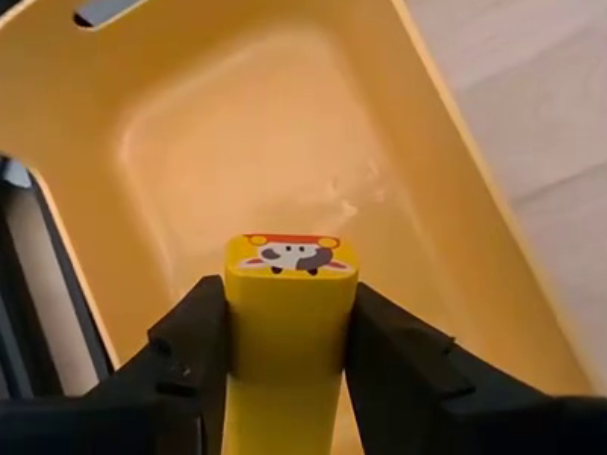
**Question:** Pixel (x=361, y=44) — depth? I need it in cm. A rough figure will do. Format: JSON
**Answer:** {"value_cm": 19}

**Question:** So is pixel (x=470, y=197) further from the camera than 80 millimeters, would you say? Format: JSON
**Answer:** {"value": true}

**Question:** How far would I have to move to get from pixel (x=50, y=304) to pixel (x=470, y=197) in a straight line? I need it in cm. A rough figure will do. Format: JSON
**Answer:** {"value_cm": 20}

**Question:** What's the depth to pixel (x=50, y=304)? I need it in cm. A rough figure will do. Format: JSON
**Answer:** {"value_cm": 23}

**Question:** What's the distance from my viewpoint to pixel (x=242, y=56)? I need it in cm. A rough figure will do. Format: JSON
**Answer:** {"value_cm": 21}

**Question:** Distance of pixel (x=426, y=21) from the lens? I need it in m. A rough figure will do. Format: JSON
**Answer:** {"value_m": 0.21}

